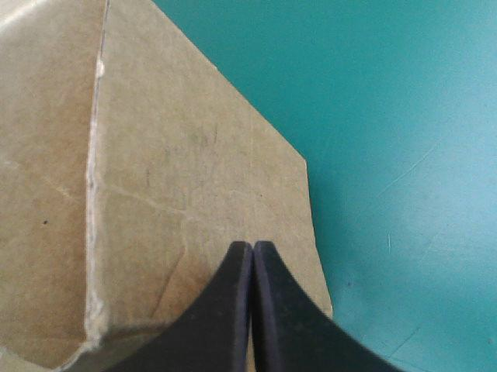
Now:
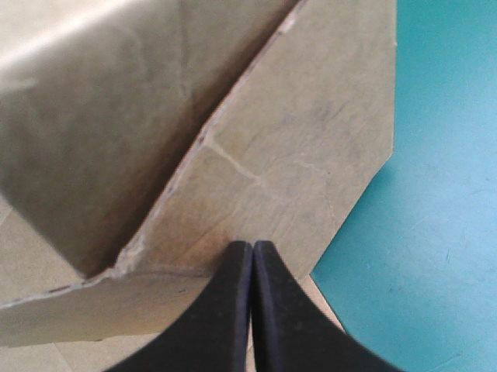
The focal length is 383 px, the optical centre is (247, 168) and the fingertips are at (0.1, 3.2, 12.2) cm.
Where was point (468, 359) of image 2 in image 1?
[427, 330]
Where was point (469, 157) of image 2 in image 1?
[384, 148]
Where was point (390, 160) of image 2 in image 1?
[309, 167]
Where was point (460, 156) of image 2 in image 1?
[375, 149]
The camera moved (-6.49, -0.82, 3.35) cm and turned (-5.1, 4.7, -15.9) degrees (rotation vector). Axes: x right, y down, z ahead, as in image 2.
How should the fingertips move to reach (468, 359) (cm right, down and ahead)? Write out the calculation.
In image 1: (427, 330)
Lens distortion: small
With the camera's turn undone = (427, 330) rotated by (5.1, -4.7, 15.9) degrees = (342, 323)
Shift in x = 342 − 468 = -126 px
Pixels from centre = 342 − 247 = 95 px
Depth = (focal length × move right − pixels from centre × move ahead) / shift = (383 × (-6.49) − 95 × 3.35) / (-126) = (-2485.67 − 318.25) / (-126) = -2803.92 / (-126) = 22.3 cm
Right of the camera = (x − centre x) × depth / focal length = (468 − 247) × 22.3 / 383 = 12.9 cm
Down from the camera = (y − centre y) × depth / focal length = (359 − 168) × 22.3 / 383 = 11.1 cm
From the fingertips = (right, down, depth) − fingertips = (12.9, 11.1, 22.3) − (0.1, 3.2, 12.2) = (12.8, 7.9, 10.1) cm
Between the fingers? no
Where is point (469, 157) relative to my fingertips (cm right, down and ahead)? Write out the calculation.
In image 1: (384, 148)
Lens distortion: small
With the camera's turn undone = (384, 148) rotated by (5.1, -4.7, 15.9) degrees = (355, 148)
Shift in x = 355 − 469 = -114 px
Pixels from centre = 355 − 247 = 108 px
Depth = (focal length × move right − pixels from centre × move ahead) / shift = (383 × (-6.49) − 108 × 3.35) / (-114) = (-2485.67 − 361.8) / (-114) = -2847.47 / (-114) = 25.0 cm
Right of the camera ≈ 14.3 cm
Down from the camera ≈ -0.7 cm
From the fingertips = (right, down, depth) − fingertips = (14.3, -0.7, 25.0) − (0.1, 3.2, 12.2) = (14.2, -3.9, 12.8) cm
Between the fingers? no
